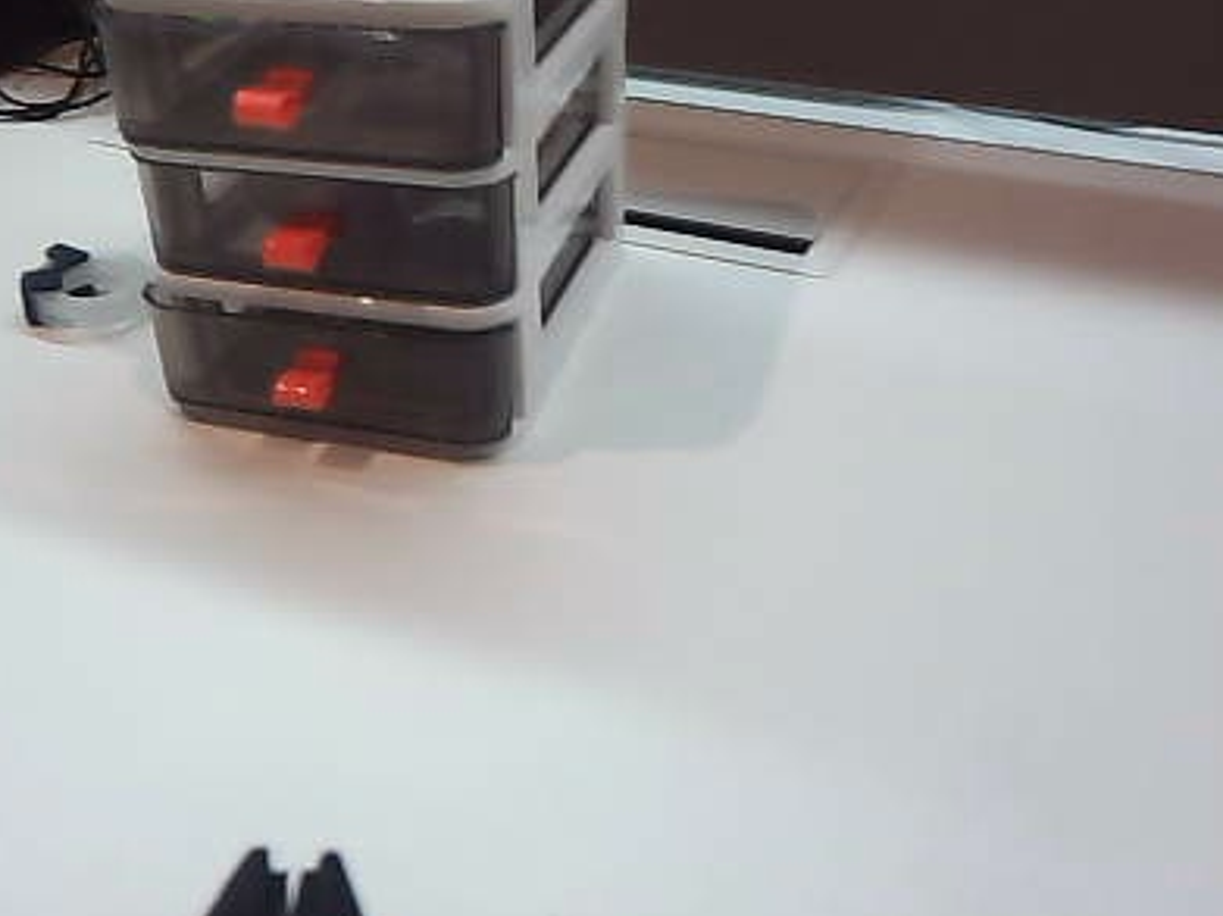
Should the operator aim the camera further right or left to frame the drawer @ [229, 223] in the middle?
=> Left
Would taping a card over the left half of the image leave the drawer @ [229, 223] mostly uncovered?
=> No
